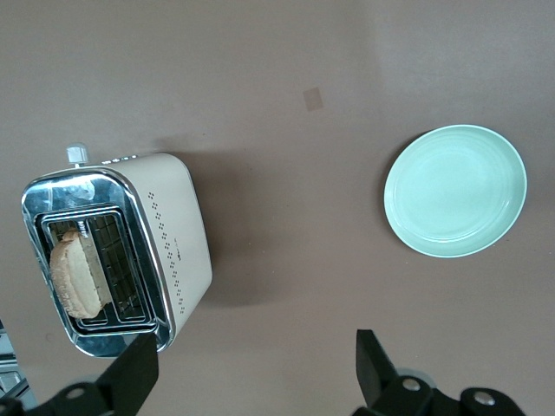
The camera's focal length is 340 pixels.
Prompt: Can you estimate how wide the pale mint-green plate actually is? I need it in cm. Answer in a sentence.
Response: The pale mint-green plate is roughly 20.0 cm across.

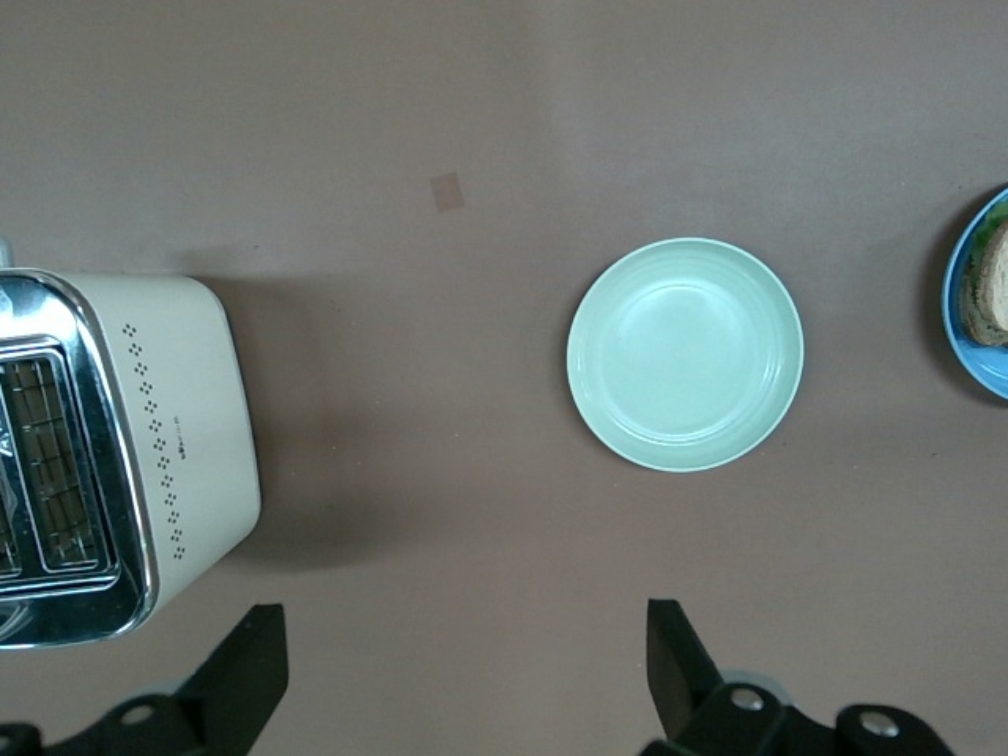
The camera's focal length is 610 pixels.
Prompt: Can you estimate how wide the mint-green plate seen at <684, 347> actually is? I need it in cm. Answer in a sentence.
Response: The mint-green plate seen at <684, 347> is roughly 20.1 cm across.

